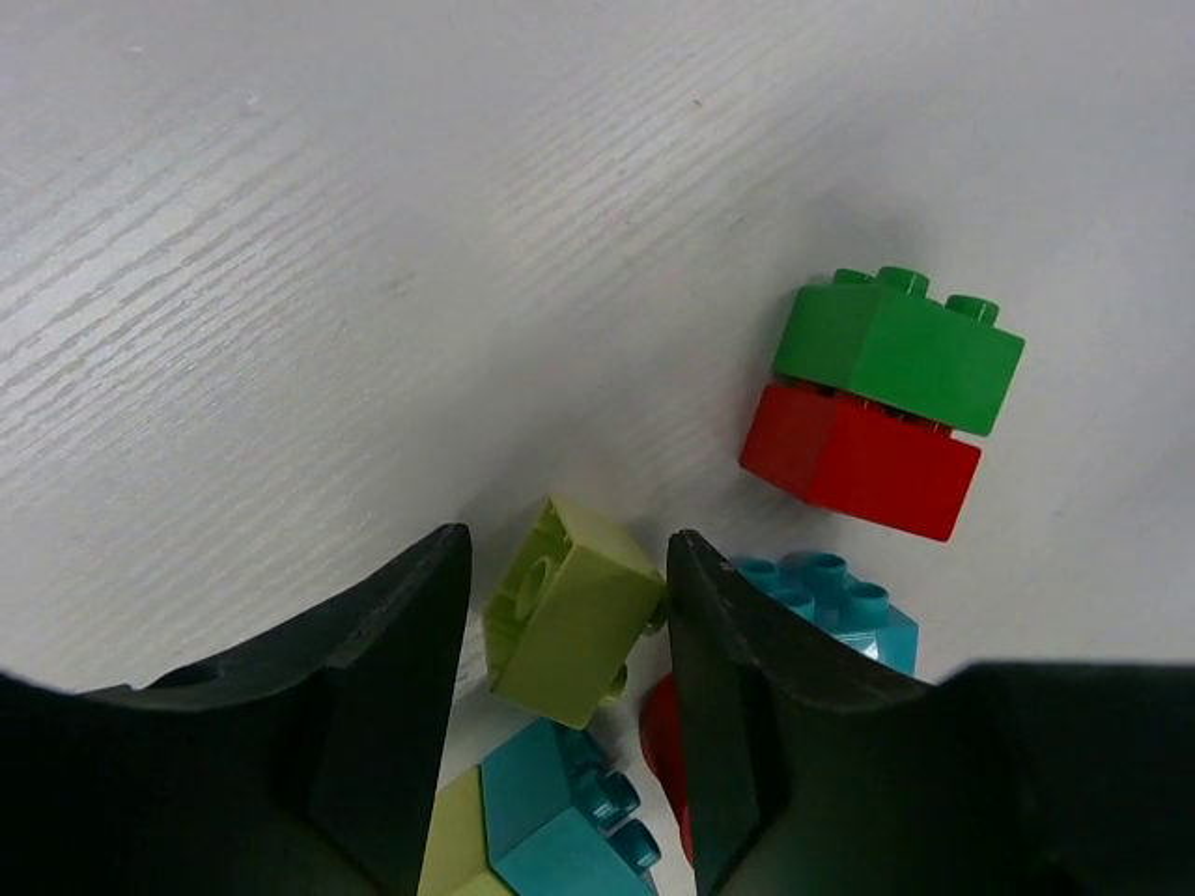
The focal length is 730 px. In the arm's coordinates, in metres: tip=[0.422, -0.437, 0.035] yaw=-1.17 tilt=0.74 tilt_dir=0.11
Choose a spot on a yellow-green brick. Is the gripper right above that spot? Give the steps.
Yellow-green brick: at (579, 596)
Going straight down, the gripper lands at: (563, 542)
Gap right in the image ≈ -0.003 m
Gap up in the image ≈ -0.002 m
Image right, in the arm's axes = (cos(yaw), sin(yaw)) = (cos(-1.17), sin(-1.17)) = (0.390, -0.921)
Image up, in the arm's axes = (-sin(yaw), cos(yaw)) = (0.921, 0.390)
Move = gap right × image right + gap up × image up = -0.003 × (0.390, -0.921) + (-0.002) × (0.921, 0.390) = (-0.003, 0.002) m
New position = tip + move = (0.422, -0.437) + (-0.003, 0.002) = (0.419, -0.435) m
Length of the move = √((-0.003)² + 0.002²) = 0.004 m
Lined up (within 0.02 m)? 0.004 < 0.02, so yes
